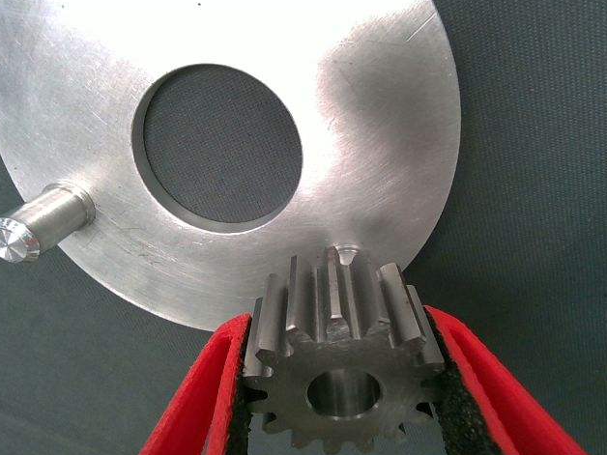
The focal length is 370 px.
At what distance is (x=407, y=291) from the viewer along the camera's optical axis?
82 millimetres

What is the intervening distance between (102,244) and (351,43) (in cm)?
10.0

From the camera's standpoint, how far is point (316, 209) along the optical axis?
0.114 m

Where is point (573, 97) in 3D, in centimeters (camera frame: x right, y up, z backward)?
(7.3, 3.5, -10.0)

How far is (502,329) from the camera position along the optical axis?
0.137 meters

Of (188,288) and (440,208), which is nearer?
(440,208)

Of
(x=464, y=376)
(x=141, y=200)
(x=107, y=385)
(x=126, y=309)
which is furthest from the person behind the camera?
(x=107, y=385)

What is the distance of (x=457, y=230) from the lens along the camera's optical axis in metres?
0.120

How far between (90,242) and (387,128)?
10.2 centimetres

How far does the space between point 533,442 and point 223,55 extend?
0.105m

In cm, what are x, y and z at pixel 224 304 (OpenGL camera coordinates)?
(-2.8, -2.7, -13.2)

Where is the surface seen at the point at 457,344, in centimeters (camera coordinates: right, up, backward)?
(3.2, -2.4, -7.6)

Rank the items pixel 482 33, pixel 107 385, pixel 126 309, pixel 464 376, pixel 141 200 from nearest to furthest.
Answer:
pixel 464 376 → pixel 482 33 → pixel 141 200 → pixel 126 309 → pixel 107 385

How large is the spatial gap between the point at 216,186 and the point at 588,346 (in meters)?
0.148

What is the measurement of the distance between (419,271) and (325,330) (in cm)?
6.6

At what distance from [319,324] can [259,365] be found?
0.049 feet

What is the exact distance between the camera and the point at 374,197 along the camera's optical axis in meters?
0.110

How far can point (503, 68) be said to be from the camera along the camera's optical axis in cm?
9.7

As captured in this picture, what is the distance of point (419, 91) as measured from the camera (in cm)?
9.6

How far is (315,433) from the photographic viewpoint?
0.267 ft

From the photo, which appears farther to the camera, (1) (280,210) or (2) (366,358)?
(1) (280,210)

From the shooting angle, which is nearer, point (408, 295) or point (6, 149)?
point (408, 295)

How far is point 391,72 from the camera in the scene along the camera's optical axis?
0.311 feet
